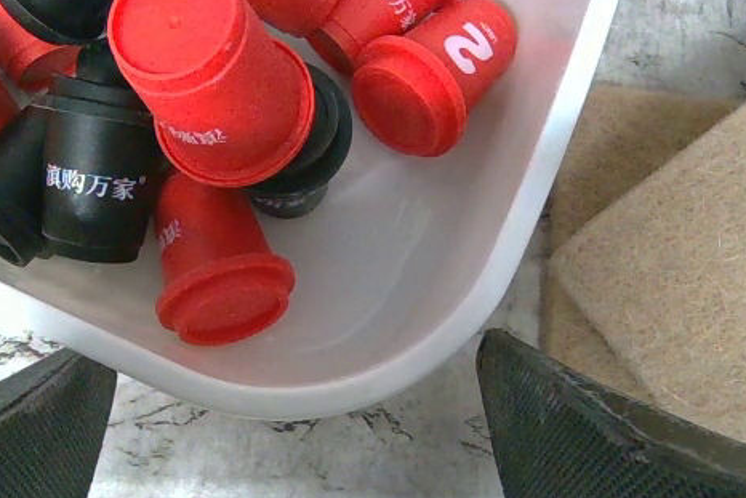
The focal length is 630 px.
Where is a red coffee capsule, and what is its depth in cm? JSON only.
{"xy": [229, 287], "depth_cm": 15.0}
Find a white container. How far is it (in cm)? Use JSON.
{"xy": [407, 257], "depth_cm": 18.1}
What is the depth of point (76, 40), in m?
0.17
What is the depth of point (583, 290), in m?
0.15
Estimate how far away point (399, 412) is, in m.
0.17
